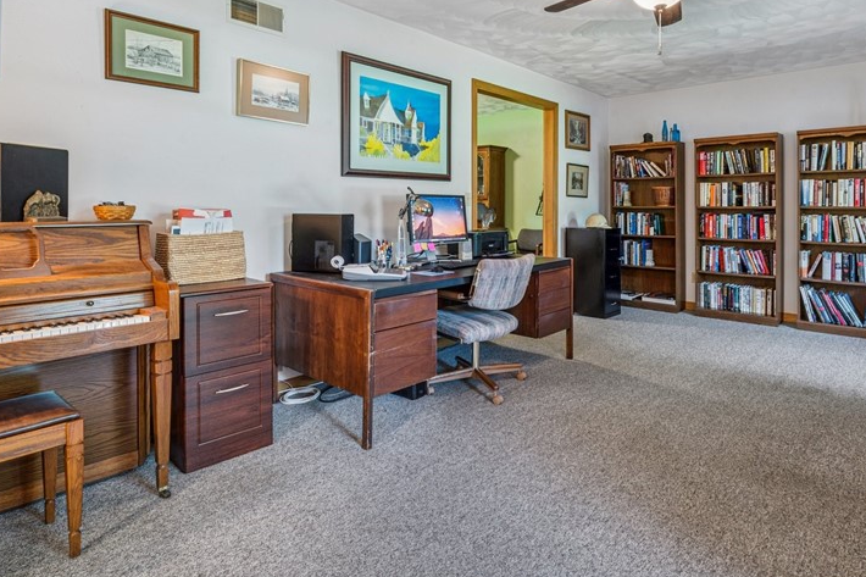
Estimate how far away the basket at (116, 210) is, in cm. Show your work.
Opposite edges: (92, 210), (135, 210)
True size ≈ 18.8 cm
Size in the image = 135 - 92 = 43 px
Focal length ≈ 510 px
Distance = focal length · true size / size in the image = 510 · 18.8 / 43 = 223.0 cm
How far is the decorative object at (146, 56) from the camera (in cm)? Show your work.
Opposite edges: (104, 43), (199, 58)
True size ≈ 46.4 cm
Size in the image = √((199 - 104)² + (58 - 43)²) = 96 px
Distance = focal length · true size / size in the image = 510 · 46.4 / 96 = 246.5 cm
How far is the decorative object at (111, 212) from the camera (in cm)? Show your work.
Opposite edges: (92, 210), (136, 210)
True size ≈ 18.9 cm
Size in the image = 136 - 92 = 44 px
Distance = focal length · true size / size in the image = 510 · 18.9 / 44 = 219.1 cm
